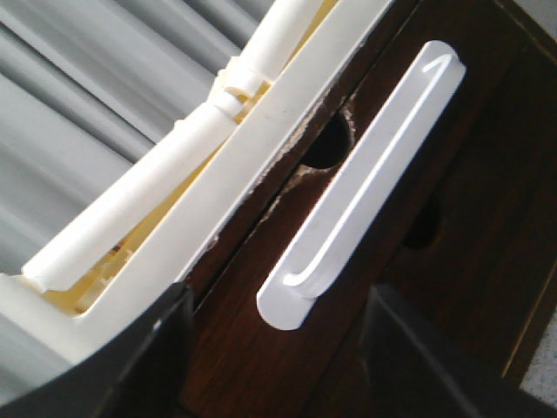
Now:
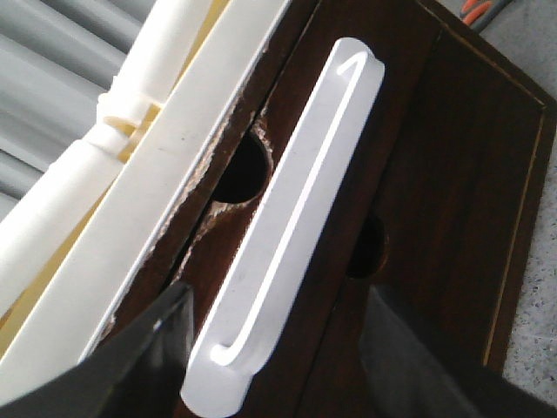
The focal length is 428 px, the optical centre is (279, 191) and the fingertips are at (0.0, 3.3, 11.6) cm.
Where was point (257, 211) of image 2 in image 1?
[335, 177]
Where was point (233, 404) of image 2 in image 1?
[296, 320]
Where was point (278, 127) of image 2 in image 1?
[363, 111]
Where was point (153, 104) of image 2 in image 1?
[265, 80]
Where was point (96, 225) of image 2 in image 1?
[212, 167]
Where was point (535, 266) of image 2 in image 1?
out of view
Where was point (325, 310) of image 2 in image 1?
[379, 269]
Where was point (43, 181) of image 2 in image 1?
[176, 129]
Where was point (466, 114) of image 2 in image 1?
[538, 123]
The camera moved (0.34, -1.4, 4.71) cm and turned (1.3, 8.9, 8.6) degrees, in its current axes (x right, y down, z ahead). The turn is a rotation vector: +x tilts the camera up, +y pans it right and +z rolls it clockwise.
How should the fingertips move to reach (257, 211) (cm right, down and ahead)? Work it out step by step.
Match in image 1: (335, 177)
Lens distortion: small
Without the rotation = (335, 177) rotated by (-1.3, -8.9, -8.6) degrees = (266, 184)
Parallax in y = 184 - 211 = -27 px
Pixels from centre = 184 - 191 = -7 px
Depth = (focal length * move down - pixels from centre * move ahead) / parallax = (428 * (-1.4) - (-7) * 4.71) / (-27) = (-599.2 - (-32.97)) / (-27) = -566.23 / (-27) = 21.0 cm
Right of the camera = (x - centre x) * depth / focal length = (257 - 279) * 21.0 / 428 = -1.1 cm
Down from the camera = (y - centre y) * depth / focal length = (211 - 191) * 21.0 / 428 = 1.0 cm
Offset = (right, down, depth) - fingertips = (-1.1, 1.0, 21.0) - (0.0, 3.3, 11.6) = (-1.1, -2.3, 9.4) cm
Is that point where the fingertips would close? no
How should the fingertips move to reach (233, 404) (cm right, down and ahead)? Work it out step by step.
Match in image 1: (296, 320)
Lens distortion: small
Without the rotation = (296, 320) rotated by (-1.3, -8.9, -8.6) degrees = (250, 332)
Parallax in y = 332 - 404 = -72 px
Pixels from centre = 332 - 191 = 141 px
Depth = (focal length * move down - pixels from centre * move ahead) / parallax = (428 * (-1.4) - 141 * 4.71) / (-72) = (-599.2 - 664.11) / (-72) = -1263.31 / (-72) = 17.5 cm
Right of the camera = (x - centre x) * depth / focal length = (233 - 279) * 17.5 / 428 = -1.9 cm
Down from the camera = (y - centre y) * depth / focal length = (404 - 191) * 17.5 / 428 = 8.7 cm
Offset = (right, down, depth) - fingertips = (-1.9, 8.7, 17.5) - (0.0, 3.3, 11.6) = (-1.9, 5.4, 5.9) cm
Is that point where the fingertips would close? no
